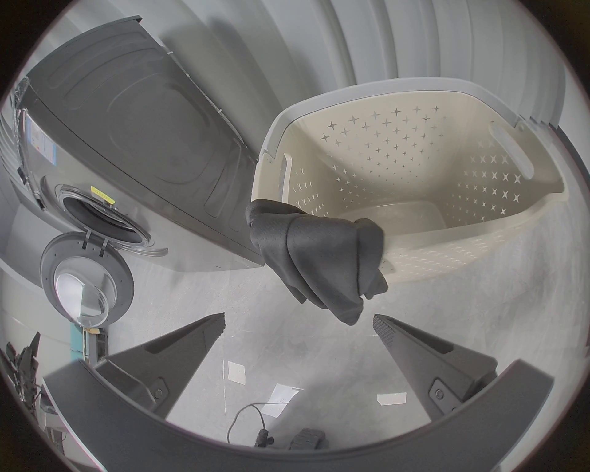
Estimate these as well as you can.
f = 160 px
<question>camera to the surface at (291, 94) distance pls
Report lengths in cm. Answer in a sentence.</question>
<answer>The estimated depth of the surface at (291, 94) from the camera is 50.4 cm.</answer>
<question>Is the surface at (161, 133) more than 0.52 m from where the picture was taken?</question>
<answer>Nope</answer>
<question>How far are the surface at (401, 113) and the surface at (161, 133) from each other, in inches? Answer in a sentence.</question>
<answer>The segment joining the surface at (401, 113) and the surface at (161, 133) has a length of 18.5 in.</answer>
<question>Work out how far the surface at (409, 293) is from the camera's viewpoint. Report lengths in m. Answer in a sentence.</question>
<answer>The surface at (409, 293) lies at roughly 0.343 m from the camera.</answer>
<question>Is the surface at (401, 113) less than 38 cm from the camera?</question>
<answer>Yep</answer>
